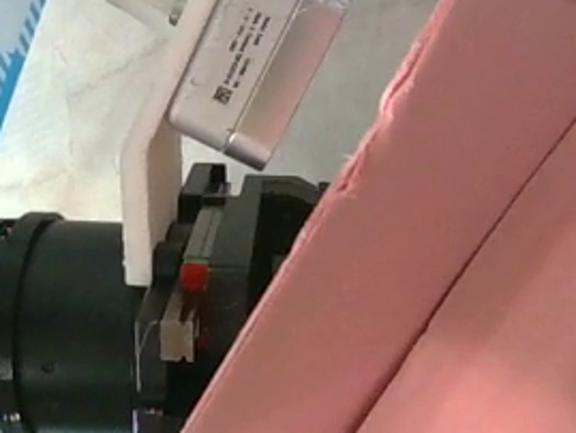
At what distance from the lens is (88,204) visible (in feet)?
1.496

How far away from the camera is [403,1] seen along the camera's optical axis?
0.292 m

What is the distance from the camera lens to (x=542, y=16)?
88 millimetres

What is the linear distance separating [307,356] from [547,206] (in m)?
0.035

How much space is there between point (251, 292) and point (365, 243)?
8.2 centimetres

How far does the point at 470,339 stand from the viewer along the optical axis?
0.113m

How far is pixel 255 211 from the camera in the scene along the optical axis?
0.666 feet

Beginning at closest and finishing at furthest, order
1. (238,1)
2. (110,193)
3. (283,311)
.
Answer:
(283,311), (238,1), (110,193)

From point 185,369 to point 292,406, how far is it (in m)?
0.063

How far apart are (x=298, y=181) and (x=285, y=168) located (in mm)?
94

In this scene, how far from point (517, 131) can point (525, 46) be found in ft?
0.040

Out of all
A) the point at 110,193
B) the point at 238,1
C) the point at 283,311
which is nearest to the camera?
the point at 283,311

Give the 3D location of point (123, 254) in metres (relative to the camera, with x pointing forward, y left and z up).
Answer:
(0.193, 0.039, -0.009)

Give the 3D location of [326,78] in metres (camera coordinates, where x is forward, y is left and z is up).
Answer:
(0.316, -0.014, 0.051)

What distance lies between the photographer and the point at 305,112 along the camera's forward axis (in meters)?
0.323

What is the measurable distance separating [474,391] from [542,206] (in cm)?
2.6

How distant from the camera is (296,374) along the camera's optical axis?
108 millimetres

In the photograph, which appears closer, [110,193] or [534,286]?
[534,286]

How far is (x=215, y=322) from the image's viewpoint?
0.569 feet

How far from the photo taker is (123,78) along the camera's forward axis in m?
0.448

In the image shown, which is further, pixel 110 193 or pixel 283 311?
pixel 110 193

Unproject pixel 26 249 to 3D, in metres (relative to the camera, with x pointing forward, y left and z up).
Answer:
(0.194, 0.062, -0.008)
